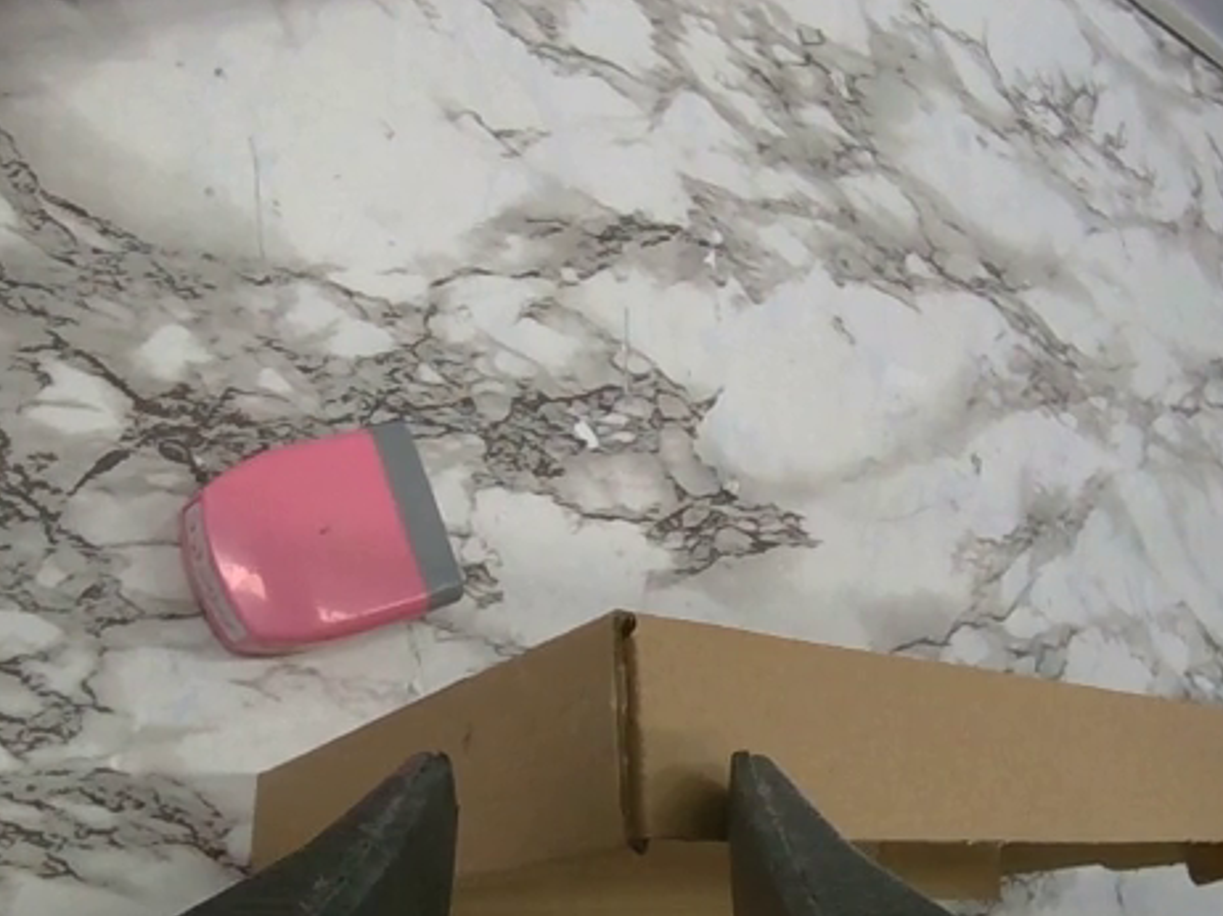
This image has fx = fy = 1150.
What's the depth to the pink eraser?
I'd say 0.240 m.
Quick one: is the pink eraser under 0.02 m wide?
no
